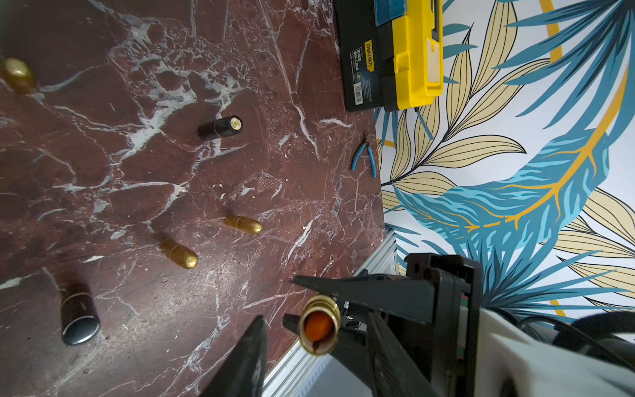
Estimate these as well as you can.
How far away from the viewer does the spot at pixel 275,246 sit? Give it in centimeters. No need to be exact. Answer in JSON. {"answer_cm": 40}
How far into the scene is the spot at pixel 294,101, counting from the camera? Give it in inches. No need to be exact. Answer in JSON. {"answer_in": 16}
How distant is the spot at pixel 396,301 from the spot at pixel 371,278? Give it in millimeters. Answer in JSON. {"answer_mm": 45}
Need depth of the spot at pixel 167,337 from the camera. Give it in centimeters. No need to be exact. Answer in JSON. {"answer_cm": 28}
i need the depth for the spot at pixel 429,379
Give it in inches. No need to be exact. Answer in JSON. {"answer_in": 4}
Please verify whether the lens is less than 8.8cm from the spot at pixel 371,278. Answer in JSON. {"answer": false}
